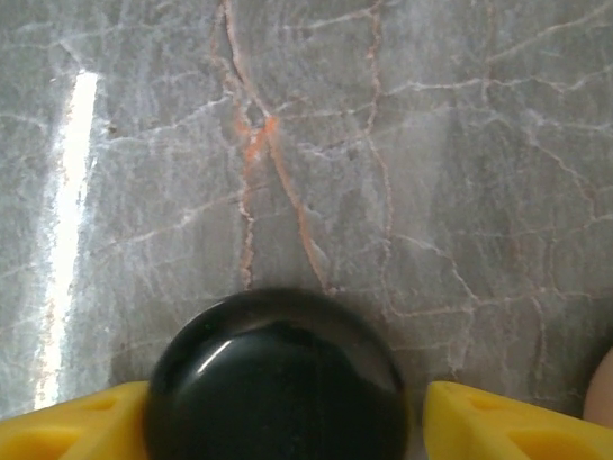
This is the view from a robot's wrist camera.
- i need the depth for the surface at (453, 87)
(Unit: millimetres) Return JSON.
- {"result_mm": 90}
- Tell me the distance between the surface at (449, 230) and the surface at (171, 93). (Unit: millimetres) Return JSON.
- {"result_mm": 64}
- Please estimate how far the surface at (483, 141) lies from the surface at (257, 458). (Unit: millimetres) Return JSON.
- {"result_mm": 75}
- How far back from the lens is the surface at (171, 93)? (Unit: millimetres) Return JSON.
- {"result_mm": 88}
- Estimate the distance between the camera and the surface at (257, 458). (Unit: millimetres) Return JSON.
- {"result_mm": 74}
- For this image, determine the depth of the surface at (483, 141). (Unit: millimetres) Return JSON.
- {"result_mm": 91}
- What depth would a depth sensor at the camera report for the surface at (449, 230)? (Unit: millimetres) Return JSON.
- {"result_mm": 92}
